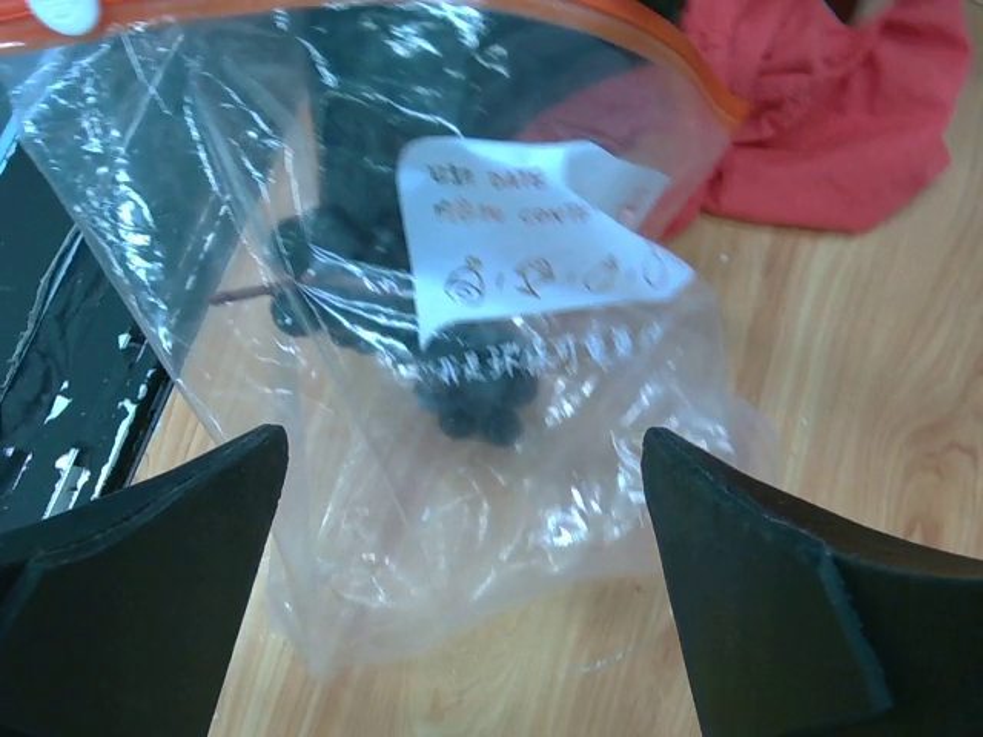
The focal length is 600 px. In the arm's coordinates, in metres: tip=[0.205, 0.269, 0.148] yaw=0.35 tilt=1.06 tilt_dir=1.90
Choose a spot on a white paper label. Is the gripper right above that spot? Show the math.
White paper label: at (516, 226)
Spot straight below the gripper: (463, 462)
Offset right in the picture: about 0.014 m
Offset up in the picture: about 0.053 m
Picture right, in the arm's axes = (cos(yaw), sin(yaw)) = (cos(0.35), sin(0.35)) = (0.939, 0.343)
Picture up, in the arm's axes = (-sin(yaw), cos(yaw)) = (-0.343, 0.939)
Move = offset right * picture right + offset up * picture up = 0.014 * (0.939, 0.343) + 0.053 * (-0.343, 0.939) = (-0.005, 0.055) m
Target = tip + move = (0.205, 0.269) + (-0.005, 0.055) = (0.200, 0.324) m
Length of the move = sqrt((-0.005)^2 + 0.055^2) = 0.055 m
Lined up (within 0.02 m)? 0.055 >= 0.02, so no
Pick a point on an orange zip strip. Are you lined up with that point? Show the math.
Orange zip strip: at (625, 23)
Spot straight below the gripper: (463, 462)
Offset right in the picture: about 0.041 m
Offset up in the picture: about 0.104 m
Picture right, in the arm's axes = (cos(yaw), sin(yaw)) = (cos(0.35), sin(0.35)) = (0.939, 0.343)
Picture up, in the arm's axes = (-sin(yaw), cos(yaw)) = (-0.343, 0.939)
Move = offset right * picture right + offset up * picture up = 0.041 * (0.939, 0.343) + 0.104 * (-0.343, 0.939) = (0.003, 0.112) m
Target = tip + move = (0.205, 0.269) + (0.003, 0.112) = (0.208, 0.381) m
Length of the move = sqrt(0.003^2 + 0.112^2) = 0.112 m
Lined up (within 0.02 m)? 0.112 >= 0.02, so no
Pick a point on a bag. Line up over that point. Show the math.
Bag: at (366, 218)
Spot straight below the gripper: (463, 462)
Offset right in the picture: about -0.029 m
Offset up in the picture: about 0.067 m
Picture right, in the arm's axes = (cos(yaw), sin(yaw)) = (cos(0.35), sin(0.35)) = (0.939, 0.343)
Picture up, in the arm's axes = (-sin(yaw), cos(yaw)) = (-0.343, 0.939)
Move = offset right * picture right + offset up * picture up = -0.029 * (0.939, 0.343) + 0.067 * (-0.343, 0.939) = (-0.050, 0.053) m
Target = tip + move = (0.205, 0.269) + (-0.050, 0.053) = (0.155, 0.322) m
Length of the move = sqrt((-0.050)^2 + 0.053^2) = 0.073 m
Already lined up (within 0.02 m)? 0.073 >= 0.02, so no
